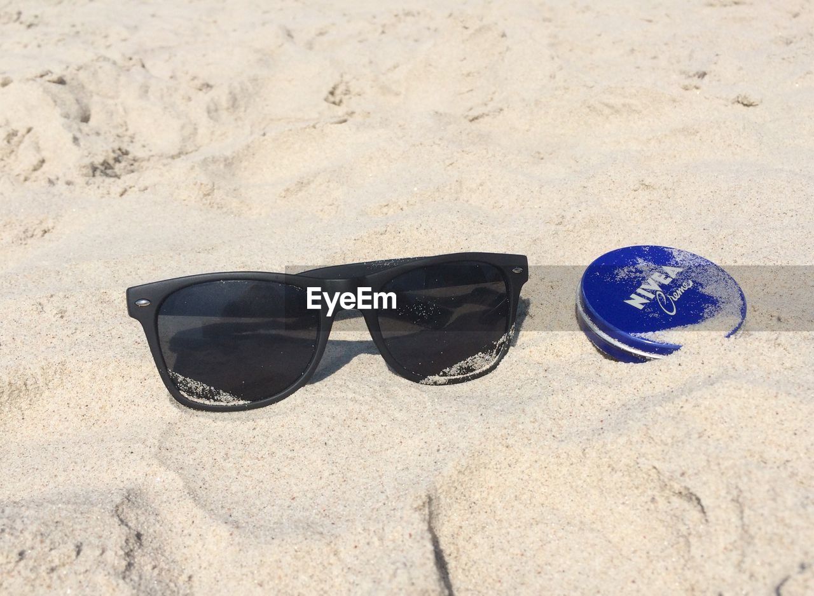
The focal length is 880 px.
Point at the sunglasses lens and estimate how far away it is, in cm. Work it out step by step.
Pixel: (236, 340)
Edge pixels: (161, 345), (317, 333)
Apparent size = √((317 - 161)² + (345 - 333)²) = 156 px
Physical size ≈ 5.7 cm
Distance = focal length · physical size / apparent size = 880 · 5.7 / 156 = 32.2 cm
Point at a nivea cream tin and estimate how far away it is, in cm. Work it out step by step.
Pixel: (654, 301)
Edge pixels: (576, 307), (743, 294)
Apparent size = √((743 - 576)² + (307 - 294)²) = 168 px
Physical size ≈ 6.1 cm
Distance = focal length · physical size / apparent size = 880 · 6.1 / 168 = 32.0 cm
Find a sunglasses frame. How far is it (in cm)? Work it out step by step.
Pixel: (325, 325)
Edge pixels: (143, 328), (528, 279)
Apparent size = √((528 - 143)² + (328 - 279)²) = 388 px
Physical size ≈ 14.0 cm
Distance = focal length · physical size / apparent size = 880 · 14.0 / 388 = 31.8 cm
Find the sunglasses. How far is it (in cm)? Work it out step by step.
Pixel: (303, 308)
Edge pixels: (150, 344), (514, 305)
Apparent size = √((514 - 150)² + (344 - 305)²) = 366 px
Physical size ≈ 13.4 cm
Distance = focal length · physical size / apparent size = 880 · 13.4 / 366 = 32.2 cm
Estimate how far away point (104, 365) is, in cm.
32.4
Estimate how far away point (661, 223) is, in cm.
38.7
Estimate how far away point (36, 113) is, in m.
0.464
